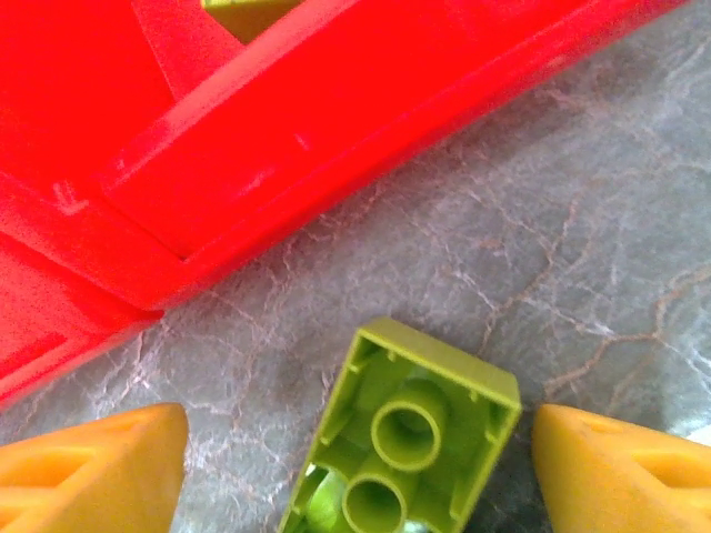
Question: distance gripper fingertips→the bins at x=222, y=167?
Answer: About 2.4 in.

